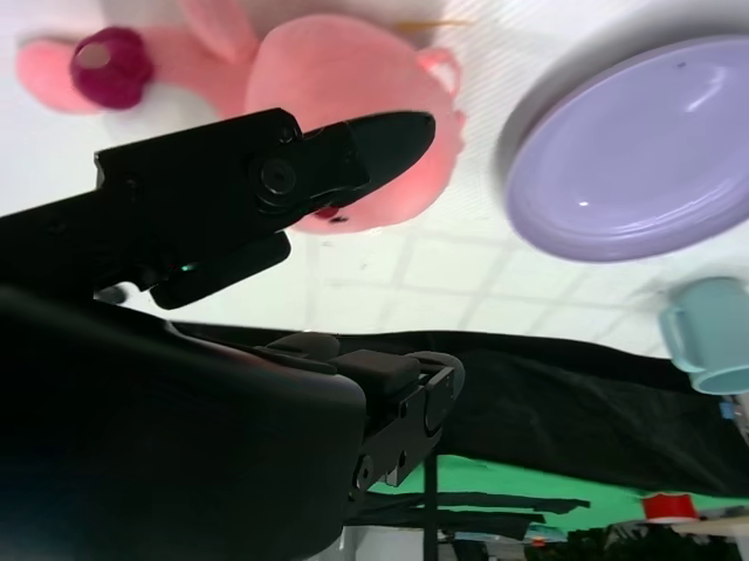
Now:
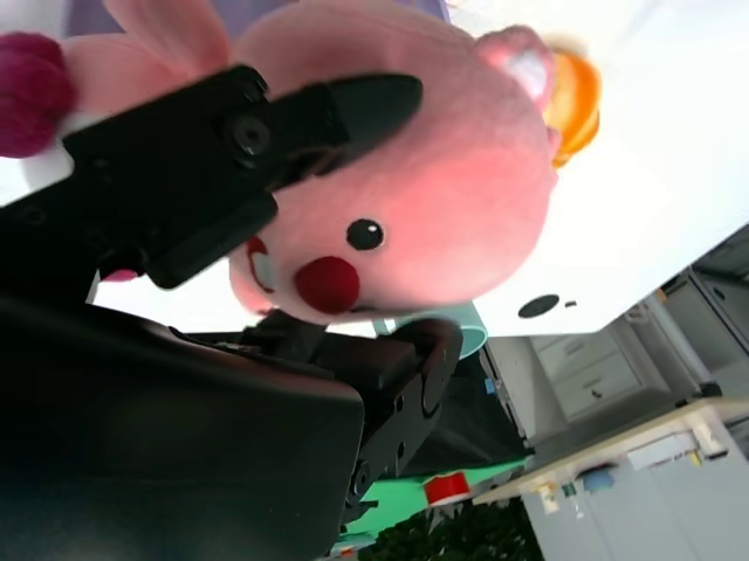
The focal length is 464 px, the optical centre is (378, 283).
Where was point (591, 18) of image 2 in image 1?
out of view
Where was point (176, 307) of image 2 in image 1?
[480, 314]
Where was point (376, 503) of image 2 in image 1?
[585, 502]
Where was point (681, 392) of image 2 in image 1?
out of view
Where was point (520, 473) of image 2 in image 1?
[738, 513]
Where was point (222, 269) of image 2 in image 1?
[529, 288]
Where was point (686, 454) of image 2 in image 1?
out of view
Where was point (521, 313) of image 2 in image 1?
out of view
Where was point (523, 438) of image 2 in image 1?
out of view
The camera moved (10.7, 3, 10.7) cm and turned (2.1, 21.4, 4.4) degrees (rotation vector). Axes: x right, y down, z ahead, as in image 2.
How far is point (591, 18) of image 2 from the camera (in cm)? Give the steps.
In image 1: out of view, so can't triangulate
Estimated depth ≈ 28.6 cm
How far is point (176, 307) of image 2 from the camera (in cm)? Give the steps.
In image 1: (480, 314)
Lens distortion: small
Without the rotation = (480, 314) rotated by (-2.1, -21.4, -4.4) degrees = (307, 330)
Disparity in x = 307 - 176 = 131 px
Pixels from centre = 307 - 378 = -71 px
Depth = (focal length · move right - pixels from centre · move ahead) / disparity = (464 · 10.7 - (-71) · 10.7) / 131 = (4964.8 - (-759.7)) / 131 = 5724.5 / 131 = 43.7 cm
